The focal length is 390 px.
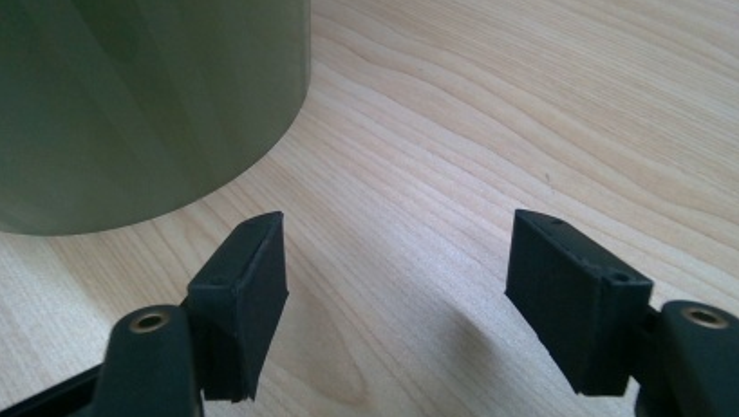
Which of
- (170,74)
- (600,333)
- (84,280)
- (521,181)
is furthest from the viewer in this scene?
(521,181)

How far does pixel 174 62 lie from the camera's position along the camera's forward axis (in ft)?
0.32

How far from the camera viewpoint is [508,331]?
0.379ft

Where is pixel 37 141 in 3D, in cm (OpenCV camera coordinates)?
(-8.1, -1.6, 9.4)

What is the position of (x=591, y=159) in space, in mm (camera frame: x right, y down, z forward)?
(86, -19, 153)

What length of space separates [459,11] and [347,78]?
3.15 inches

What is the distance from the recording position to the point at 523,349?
113 millimetres

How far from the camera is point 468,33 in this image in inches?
7.77

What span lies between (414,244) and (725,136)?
139 millimetres

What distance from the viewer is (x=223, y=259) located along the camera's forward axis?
0.07 meters

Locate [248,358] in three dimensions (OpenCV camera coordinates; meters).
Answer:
(-0.021, 0.026, 0.067)

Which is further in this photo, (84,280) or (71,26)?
(84,280)

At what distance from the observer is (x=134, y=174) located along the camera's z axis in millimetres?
116

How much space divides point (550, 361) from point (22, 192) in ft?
0.51

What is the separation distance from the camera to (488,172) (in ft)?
0.49

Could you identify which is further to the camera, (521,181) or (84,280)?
(521,181)

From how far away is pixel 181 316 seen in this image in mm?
61

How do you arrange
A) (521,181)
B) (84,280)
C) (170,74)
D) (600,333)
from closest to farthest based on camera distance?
1. (600,333)
2. (170,74)
3. (84,280)
4. (521,181)

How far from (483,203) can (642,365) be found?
0.08 meters

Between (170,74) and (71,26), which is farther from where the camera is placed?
(170,74)

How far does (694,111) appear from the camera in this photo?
16.9 cm

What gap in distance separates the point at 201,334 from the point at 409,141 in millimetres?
112

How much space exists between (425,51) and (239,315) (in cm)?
16.3
